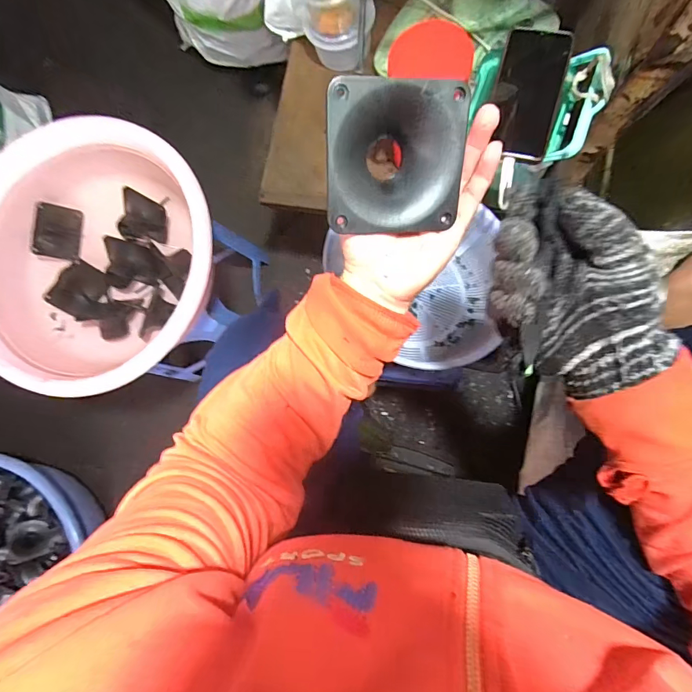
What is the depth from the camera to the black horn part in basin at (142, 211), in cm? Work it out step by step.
Opposite edges: (130, 187), (130, 239)
Physical span parallel to the image plane ≈ 8.6 cm
Span in pixels = 239 - 187 = 52 px
Focal length ≈ 410 px
Distance from the camera = focal length · physical span / span in pixels = 410 · 8.6 / 52 = 67.8 cm
